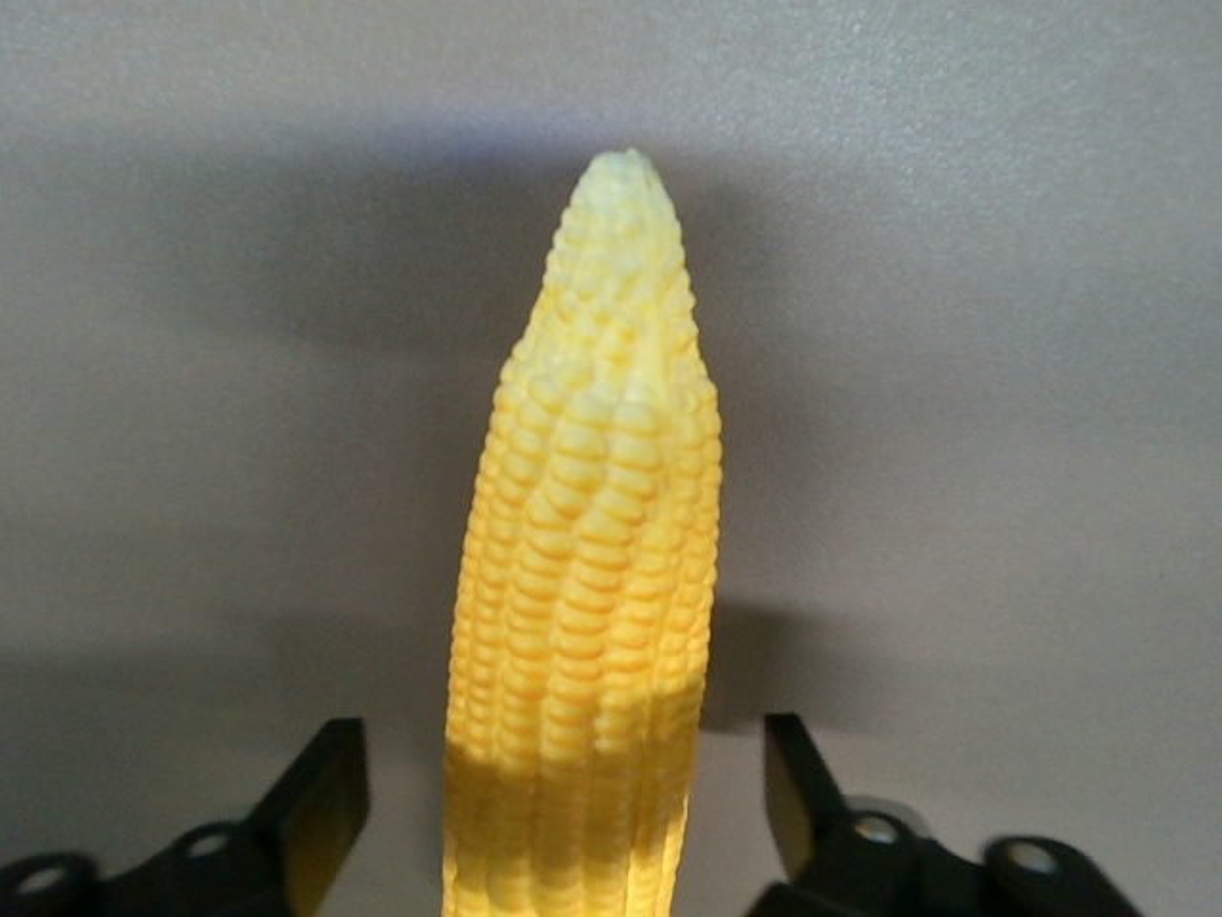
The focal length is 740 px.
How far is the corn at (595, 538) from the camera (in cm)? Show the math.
Real size ≈ 3.9 cm
Endpoints: (469, 526), (714, 551)
Size in pixels = √((714 − 469)² + (551 − 526)²) = 246 px
Depth = focal length × real size ÷ size in pixels = 740 × 3.9 ÷ 246 = 11.7 cm
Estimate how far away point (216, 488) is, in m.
0.152
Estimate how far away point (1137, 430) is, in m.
0.133
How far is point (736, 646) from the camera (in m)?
0.157
